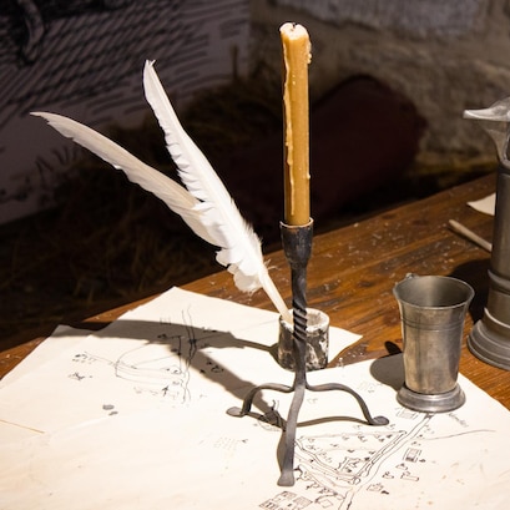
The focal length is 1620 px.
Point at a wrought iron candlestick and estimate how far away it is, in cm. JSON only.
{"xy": [301, 384], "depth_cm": 142.4}
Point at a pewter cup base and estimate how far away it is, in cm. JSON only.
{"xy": [432, 400], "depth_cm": 145.7}
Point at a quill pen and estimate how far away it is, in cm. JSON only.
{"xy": [192, 198], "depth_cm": 151.4}
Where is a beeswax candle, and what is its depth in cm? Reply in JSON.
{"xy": [294, 122], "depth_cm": 132.5}
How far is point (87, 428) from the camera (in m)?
1.419
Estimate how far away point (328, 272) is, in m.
1.744
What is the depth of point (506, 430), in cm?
143.2
